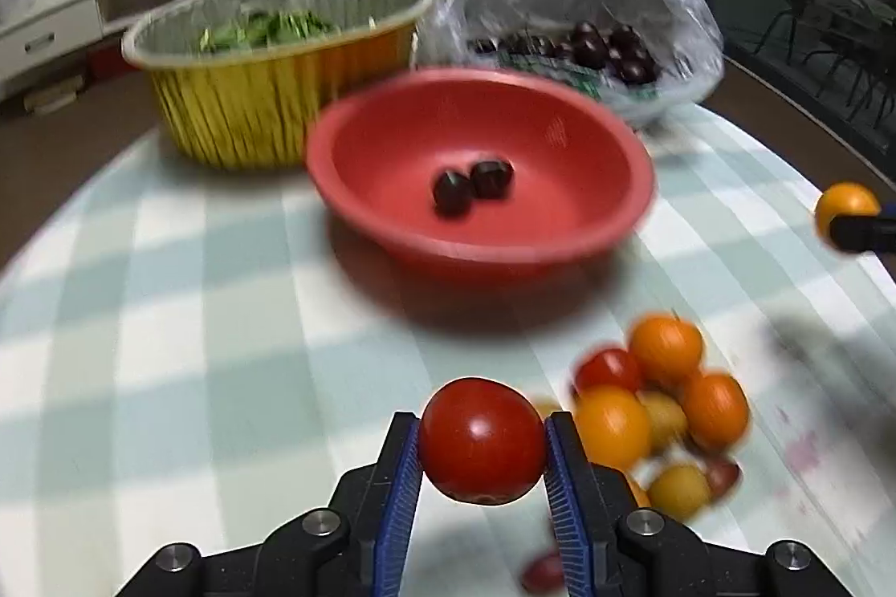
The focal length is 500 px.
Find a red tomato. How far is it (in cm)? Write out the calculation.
Position in the image: (480, 431)
Opposite edges: (419, 441), (545, 441)
Apparent size = 545 - 419 = 126 px
Actual size ≈ 2.9 cm
Distance from the camera = focal length * actual size / apparent size = 500 * 2.9 / 126 = 11.5 cm
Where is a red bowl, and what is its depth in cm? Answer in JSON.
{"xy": [377, 148], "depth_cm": 30.6}
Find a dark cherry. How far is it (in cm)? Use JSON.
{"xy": [454, 195], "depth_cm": 29.5}
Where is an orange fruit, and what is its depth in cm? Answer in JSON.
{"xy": [712, 398], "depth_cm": 20.4}
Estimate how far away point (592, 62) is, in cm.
40.1
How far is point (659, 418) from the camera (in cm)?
20.6
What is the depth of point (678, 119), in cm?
45.0
